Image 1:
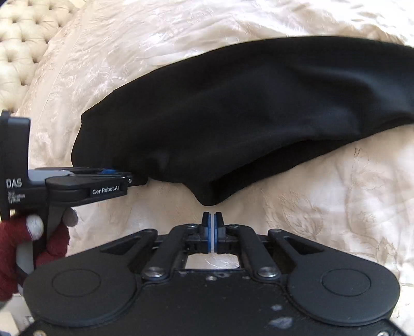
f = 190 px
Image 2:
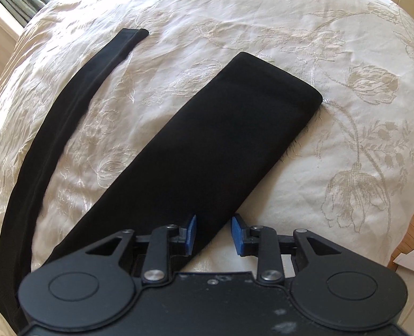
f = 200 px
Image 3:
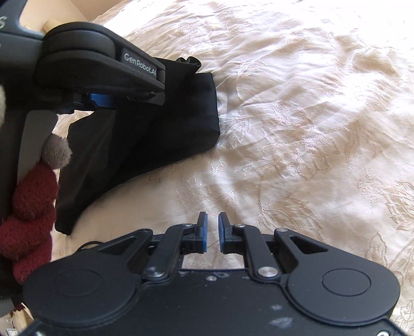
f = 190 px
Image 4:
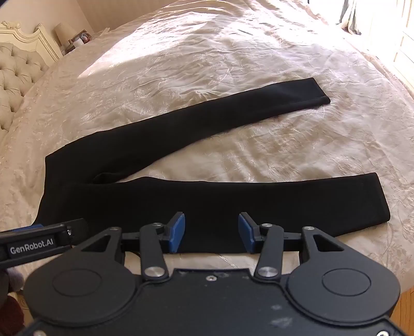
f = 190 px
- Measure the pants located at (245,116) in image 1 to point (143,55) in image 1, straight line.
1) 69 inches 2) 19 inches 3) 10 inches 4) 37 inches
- 3)
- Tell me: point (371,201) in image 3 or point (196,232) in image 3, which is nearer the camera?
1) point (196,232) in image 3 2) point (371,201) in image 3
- 1)
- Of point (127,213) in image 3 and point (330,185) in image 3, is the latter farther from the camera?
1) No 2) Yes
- 1)
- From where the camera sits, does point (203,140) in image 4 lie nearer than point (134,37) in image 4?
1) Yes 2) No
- 1)
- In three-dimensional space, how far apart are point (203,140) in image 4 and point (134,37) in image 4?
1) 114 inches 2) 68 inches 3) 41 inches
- 3)
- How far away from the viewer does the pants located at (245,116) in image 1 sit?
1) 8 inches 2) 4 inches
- 1)
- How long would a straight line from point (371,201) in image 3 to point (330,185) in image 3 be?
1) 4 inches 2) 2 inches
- 2)
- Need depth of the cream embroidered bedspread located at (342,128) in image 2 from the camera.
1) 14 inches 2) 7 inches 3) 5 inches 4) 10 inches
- 3)
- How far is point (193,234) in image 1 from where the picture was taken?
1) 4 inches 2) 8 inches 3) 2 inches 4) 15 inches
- 1)
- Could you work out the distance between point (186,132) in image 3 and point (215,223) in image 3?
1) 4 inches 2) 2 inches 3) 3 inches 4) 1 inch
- 1)
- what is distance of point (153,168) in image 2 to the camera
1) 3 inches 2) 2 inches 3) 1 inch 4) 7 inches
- 4)
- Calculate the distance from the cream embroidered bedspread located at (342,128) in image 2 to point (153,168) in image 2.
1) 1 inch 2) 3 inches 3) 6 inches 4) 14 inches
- 3)
